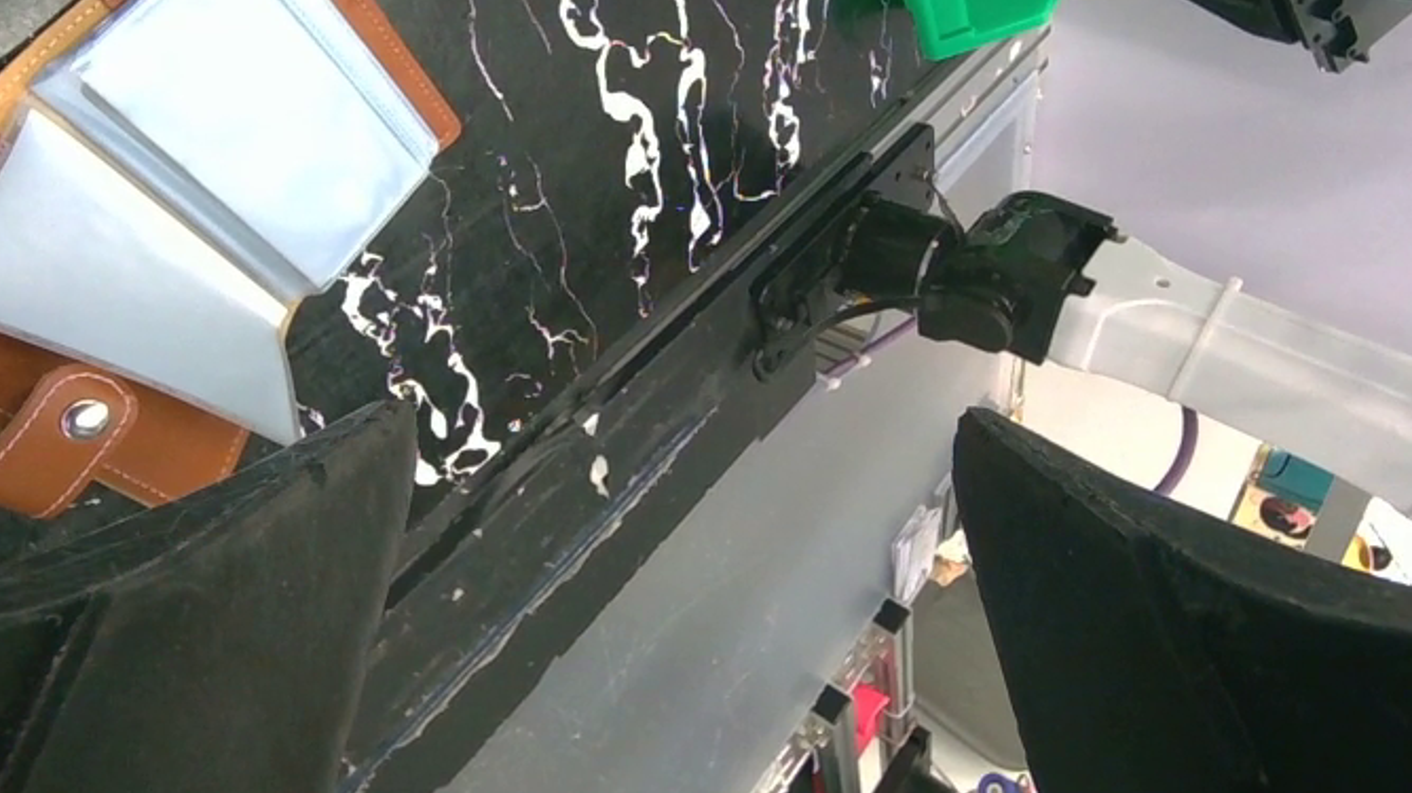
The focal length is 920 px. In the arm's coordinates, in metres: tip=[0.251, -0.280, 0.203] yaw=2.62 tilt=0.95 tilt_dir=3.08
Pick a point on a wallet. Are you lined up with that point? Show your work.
Wallet: at (172, 172)
Spot straight below the gripper: (189, 181)
Offset right in the image ~ -0.003 m
Offset up in the image ~ 0.003 m
Image right, in the arm's axes = (cos(yaw), sin(yaw)) = (cos(2.62), sin(2.62)) = (-0.867, 0.498)
Image up, in the arm's axes = (-sin(yaw), cos(yaw)) = (-0.498, -0.867)
Move = offset right * image right + offset up * image up = -0.003 * (-0.867, 0.498) + 0.003 * (-0.498, -0.867) = (0.001, -0.004) m
Target = tip + move = (0.251, -0.280) + (0.001, -0.004) = (0.252, -0.284) m
Length of the move = sqrt(0.001**2 + (-0.004)**2) = 0.004 m
Lined up (within 0.02 m)? 0.004 < 0.02, so yes
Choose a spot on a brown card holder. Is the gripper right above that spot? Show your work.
Brown card holder: at (153, 447)
Spot straight below the gripper: (189, 181)
Offset right in the image ~ -0.037 m
Offset up in the image ~ -0.051 m
Image right, in the arm's axes = (cos(yaw), sin(yaw)) = (cos(2.62), sin(2.62)) = (-0.867, 0.498)
Image up, in the arm's axes = (-sin(yaw), cos(yaw)) = (-0.498, -0.867)
Move = offset right * image right + offset up * image up = -0.037 * (-0.867, 0.498) + (-0.051) * (-0.498, -0.867) = (0.057, 0.026) m
Target = tip + move = (0.251, -0.280) + (0.057, 0.026) = (0.308, -0.254) m
Length of the move = sqrt(0.057**2 + 0.026**2) = 0.063 m
Lined up (within 0.02 m)? 0.063 >= 0.02, so no
